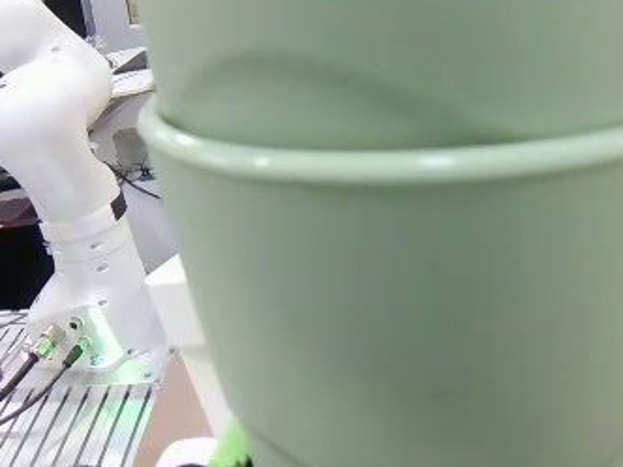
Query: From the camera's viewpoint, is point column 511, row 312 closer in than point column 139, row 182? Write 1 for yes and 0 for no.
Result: 1
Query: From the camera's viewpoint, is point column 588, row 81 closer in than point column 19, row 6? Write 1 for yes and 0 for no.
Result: 1
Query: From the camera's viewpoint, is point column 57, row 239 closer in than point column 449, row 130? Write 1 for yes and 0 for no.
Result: 0
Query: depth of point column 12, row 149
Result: Depth: 0.707 m.
